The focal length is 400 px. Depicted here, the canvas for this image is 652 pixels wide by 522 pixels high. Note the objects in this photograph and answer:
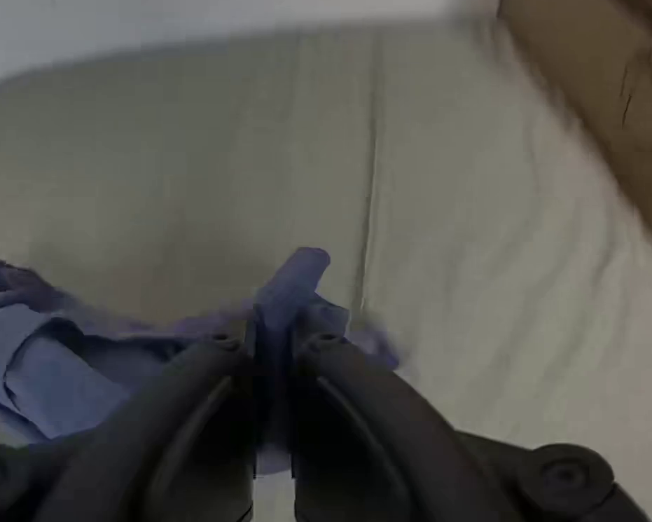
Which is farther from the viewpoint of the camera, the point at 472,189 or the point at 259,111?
the point at 259,111

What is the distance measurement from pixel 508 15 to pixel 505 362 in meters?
0.653

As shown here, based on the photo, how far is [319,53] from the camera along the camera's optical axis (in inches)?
22.02

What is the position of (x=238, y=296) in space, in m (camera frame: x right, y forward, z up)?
(-0.080, 0.365, -0.034)

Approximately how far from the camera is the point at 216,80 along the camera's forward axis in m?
0.534

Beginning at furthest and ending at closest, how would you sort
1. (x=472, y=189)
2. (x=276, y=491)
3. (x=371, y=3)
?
(x=371, y=3) → (x=472, y=189) → (x=276, y=491)

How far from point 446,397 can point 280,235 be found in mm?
218

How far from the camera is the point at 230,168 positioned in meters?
0.444

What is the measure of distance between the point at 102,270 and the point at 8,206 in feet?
0.697

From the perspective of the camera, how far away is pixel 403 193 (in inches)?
16.51

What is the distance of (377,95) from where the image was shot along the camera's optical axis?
50.1cm

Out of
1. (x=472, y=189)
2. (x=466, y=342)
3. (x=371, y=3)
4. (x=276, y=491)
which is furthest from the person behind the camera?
(x=371, y=3)

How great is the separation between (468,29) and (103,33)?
718 millimetres

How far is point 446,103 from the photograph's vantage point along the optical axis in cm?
49.1

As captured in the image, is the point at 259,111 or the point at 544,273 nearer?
the point at 544,273

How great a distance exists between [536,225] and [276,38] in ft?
1.640

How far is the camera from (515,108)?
482 millimetres

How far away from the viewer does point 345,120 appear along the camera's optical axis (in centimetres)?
47.8

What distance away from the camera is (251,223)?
1.335 ft

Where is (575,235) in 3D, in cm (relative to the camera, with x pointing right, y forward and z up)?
(27.0, 38.4, 1.2)

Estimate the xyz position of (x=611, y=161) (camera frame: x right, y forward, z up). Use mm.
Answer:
(381, 433, 102)

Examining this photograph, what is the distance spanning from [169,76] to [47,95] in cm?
25.4
